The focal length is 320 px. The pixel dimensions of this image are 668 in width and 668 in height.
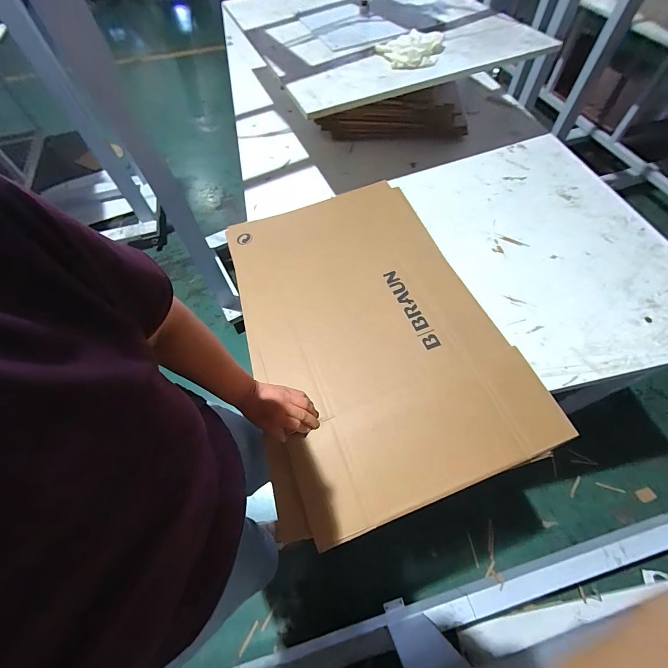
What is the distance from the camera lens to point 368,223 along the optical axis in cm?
85.0

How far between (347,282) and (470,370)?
342mm

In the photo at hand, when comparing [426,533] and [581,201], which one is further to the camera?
[426,533]

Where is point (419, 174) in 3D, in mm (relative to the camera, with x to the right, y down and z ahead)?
(289, -540, 1072)

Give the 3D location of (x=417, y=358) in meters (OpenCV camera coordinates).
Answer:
(0.174, 0.052, 0.656)

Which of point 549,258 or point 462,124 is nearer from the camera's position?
point 549,258

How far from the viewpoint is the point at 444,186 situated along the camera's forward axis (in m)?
1.02

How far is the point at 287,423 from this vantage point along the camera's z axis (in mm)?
555

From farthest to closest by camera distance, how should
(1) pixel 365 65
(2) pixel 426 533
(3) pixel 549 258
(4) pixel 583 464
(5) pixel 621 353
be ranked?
1. (4) pixel 583 464
2. (2) pixel 426 533
3. (1) pixel 365 65
4. (3) pixel 549 258
5. (5) pixel 621 353

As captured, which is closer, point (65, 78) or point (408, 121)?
point (408, 121)

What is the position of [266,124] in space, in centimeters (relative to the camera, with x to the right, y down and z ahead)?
(-25.7, -79.5, 120.5)

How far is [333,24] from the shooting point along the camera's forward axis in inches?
44.75

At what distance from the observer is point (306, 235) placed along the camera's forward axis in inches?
33.36

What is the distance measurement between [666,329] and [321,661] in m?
1.15

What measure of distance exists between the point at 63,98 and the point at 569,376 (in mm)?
2156

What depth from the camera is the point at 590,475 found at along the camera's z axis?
1.21 meters

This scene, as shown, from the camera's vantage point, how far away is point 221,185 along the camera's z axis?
201.9 centimetres

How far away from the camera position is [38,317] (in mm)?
171

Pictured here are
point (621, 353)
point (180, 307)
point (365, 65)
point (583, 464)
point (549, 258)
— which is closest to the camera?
point (180, 307)

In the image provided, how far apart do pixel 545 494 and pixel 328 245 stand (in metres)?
1.23

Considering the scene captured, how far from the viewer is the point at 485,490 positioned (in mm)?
1148

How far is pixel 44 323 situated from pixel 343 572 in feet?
3.97

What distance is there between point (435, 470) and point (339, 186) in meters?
0.98
